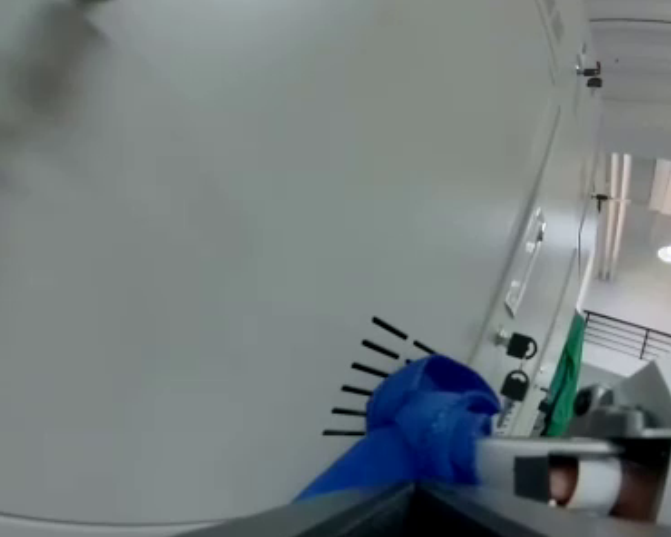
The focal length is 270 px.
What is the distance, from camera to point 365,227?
0.115 meters

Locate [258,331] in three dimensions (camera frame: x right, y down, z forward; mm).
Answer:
(-26, 20, 92)

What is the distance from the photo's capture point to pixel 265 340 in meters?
0.094

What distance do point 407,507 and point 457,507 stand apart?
0.024 meters

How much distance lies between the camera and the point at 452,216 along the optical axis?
14.9 centimetres

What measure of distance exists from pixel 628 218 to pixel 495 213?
247.89 inches

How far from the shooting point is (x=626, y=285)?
3.866 meters

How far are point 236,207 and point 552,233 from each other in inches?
14.09

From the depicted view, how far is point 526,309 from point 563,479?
0.238 m

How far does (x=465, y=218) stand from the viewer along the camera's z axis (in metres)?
0.158

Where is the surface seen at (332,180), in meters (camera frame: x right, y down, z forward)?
(-0.002, -0.032, 0.104)

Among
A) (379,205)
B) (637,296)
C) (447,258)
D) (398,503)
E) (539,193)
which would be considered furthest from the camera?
(637,296)

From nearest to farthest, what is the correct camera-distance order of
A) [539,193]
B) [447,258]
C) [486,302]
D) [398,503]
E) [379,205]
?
[398,503] < [379,205] < [447,258] < [486,302] < [539,193]

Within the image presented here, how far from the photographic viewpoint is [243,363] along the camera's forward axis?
0.293 feet

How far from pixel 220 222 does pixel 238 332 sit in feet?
0.112

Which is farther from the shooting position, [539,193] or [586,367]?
[586,367]

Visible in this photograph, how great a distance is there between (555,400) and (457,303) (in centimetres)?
142.2

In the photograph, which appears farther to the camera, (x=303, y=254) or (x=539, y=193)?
(x=539, y=193)

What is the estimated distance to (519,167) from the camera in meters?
0.199

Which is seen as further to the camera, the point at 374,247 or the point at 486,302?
the point at 486,302

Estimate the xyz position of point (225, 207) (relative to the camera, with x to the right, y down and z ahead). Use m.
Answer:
(-0.032, -0.018, 0.084)

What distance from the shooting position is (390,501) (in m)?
0.069

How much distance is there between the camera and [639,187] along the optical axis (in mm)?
2971
